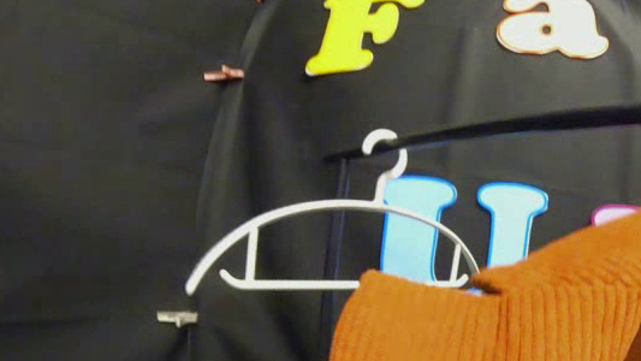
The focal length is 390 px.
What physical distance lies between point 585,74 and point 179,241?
1.03m

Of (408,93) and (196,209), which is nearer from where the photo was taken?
(408,93)

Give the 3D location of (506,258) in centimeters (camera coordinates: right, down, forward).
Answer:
(31.5, 14.1, 58.4)

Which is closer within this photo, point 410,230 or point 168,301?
point 410,230

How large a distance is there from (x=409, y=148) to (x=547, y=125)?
16.6 centimetres

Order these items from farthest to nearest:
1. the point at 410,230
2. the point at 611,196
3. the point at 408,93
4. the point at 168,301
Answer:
the point at 168,301 > the point at 408,93 > the point at 410,230 > the point at 611,196

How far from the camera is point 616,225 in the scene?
115 millimetres

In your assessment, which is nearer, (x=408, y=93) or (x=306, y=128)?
(x=408, y=93)

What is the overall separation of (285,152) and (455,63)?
0.45 metres

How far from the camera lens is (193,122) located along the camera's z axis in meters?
1.04

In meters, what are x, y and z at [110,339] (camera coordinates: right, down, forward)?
(-0.533, 0.379, 0.758)

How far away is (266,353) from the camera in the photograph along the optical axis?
87.1 centimetres

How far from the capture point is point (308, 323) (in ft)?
2.69

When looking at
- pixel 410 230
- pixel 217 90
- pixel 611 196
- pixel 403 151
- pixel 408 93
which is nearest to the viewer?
pixel 403 151

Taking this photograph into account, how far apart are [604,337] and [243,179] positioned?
3.216 feet

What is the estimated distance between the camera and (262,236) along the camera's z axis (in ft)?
3.08

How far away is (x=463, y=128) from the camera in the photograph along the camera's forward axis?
1.009ft

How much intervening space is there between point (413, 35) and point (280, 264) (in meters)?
0.68

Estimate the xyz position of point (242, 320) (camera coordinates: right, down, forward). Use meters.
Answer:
(-0.216, 0.394, 0.922)

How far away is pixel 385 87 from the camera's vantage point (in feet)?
2.72

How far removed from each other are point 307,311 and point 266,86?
2.258 feet

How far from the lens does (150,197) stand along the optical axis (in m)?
0.92

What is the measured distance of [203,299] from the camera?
0.97 metres
